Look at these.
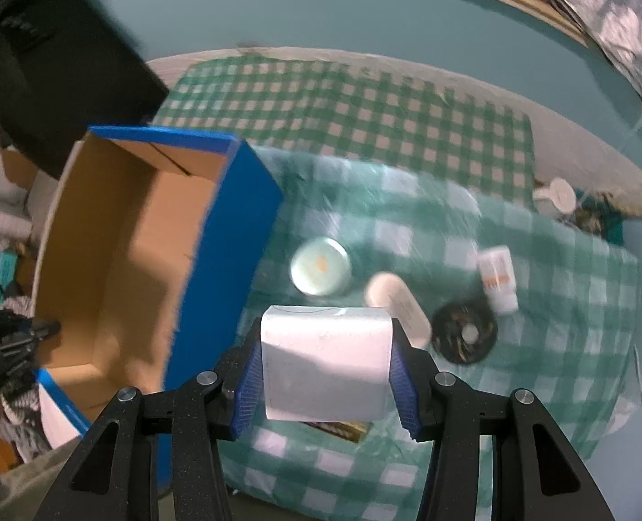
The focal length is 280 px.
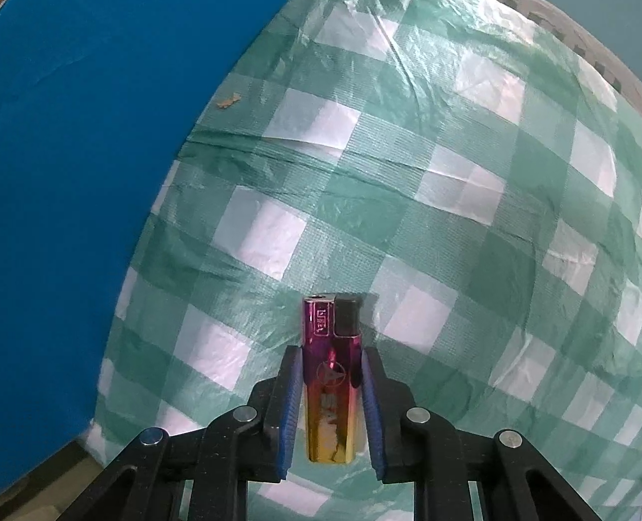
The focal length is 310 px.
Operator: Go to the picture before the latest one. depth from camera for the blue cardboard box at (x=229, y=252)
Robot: Approximately 0.199 meters.
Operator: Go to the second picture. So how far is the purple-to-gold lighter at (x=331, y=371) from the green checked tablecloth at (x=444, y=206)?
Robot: Roughly 0.081 meters.
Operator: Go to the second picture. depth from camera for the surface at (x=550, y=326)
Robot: The surface at (x=550, y=326) sits about 0.115 meters away.
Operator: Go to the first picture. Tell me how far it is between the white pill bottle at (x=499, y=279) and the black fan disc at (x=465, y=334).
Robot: They're about 0.056 meters apart.
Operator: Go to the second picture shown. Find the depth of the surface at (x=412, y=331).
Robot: It's about 0.123 meters away.
